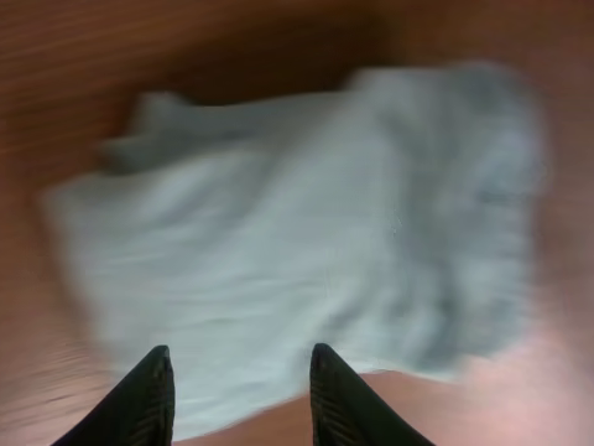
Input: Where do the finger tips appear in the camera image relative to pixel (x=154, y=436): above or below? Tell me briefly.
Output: The finger tips appear above pixel (x=154, y=436) in the camera image.
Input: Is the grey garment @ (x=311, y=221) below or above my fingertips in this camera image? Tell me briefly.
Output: The grey garment @ (x=311, y=221) appears above the fingertips in the camera image.
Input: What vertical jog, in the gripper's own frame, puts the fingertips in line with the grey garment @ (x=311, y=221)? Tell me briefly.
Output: Go 0.9 inches down.
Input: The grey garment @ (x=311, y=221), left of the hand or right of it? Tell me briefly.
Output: My answer: right.
